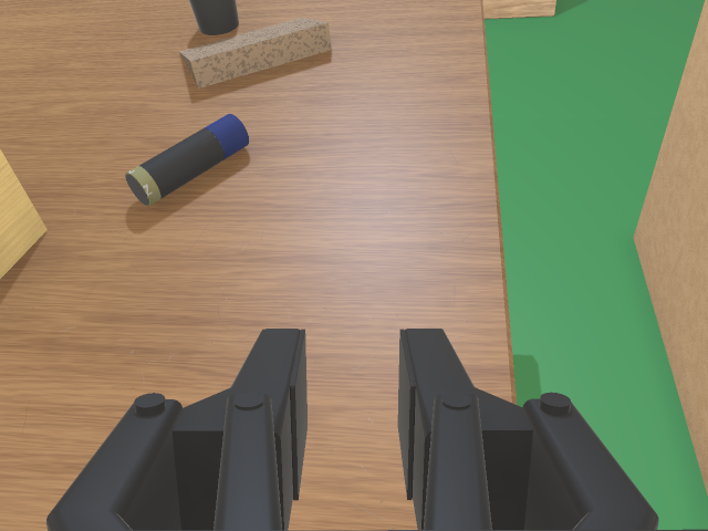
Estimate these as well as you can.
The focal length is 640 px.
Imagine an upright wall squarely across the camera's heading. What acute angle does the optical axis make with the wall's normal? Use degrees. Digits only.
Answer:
45
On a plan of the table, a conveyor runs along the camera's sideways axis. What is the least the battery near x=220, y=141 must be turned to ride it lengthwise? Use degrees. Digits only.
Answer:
46
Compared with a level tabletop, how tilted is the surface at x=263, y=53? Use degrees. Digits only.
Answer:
90
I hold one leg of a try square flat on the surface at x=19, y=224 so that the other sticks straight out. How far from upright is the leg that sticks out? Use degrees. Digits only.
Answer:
90
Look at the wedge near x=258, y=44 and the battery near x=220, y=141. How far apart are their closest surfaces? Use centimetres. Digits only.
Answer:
7.0
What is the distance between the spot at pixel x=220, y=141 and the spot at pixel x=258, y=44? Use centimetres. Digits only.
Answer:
10.8
